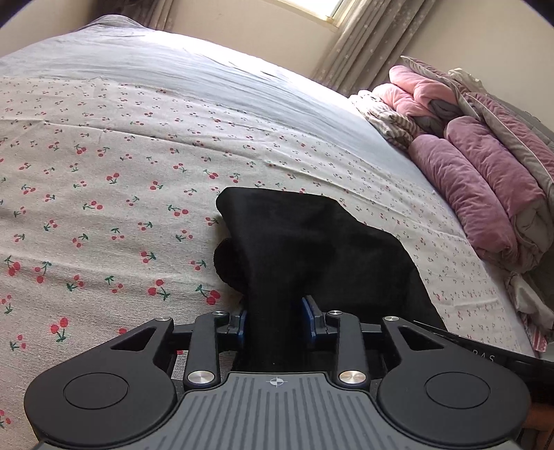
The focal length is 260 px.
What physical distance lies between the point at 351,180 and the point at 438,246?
0.22 metres

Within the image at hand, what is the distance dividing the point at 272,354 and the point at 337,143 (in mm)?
512

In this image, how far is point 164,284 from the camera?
165mm

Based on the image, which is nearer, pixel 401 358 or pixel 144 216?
pixel 401 358

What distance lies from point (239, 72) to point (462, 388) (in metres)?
0.85

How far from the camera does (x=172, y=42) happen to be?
0.73 metres

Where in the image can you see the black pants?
[311,242]

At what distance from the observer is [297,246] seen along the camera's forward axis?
188 mm

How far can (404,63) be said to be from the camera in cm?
108.2

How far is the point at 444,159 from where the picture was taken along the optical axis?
702mm

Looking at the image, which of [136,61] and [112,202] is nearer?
[112,202]

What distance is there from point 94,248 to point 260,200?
0.450ft

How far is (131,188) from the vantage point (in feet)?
0.68

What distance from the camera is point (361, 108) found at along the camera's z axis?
1.07 meters

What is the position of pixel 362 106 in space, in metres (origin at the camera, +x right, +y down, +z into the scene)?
(0.408, -0.646, 1.086)

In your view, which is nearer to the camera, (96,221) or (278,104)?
(96,221)

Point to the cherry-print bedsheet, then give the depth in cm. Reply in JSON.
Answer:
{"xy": [103, 172], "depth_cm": 20.1}

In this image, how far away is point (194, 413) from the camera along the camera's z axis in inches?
1.85

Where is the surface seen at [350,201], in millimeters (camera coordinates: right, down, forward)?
(106, -56, 366)
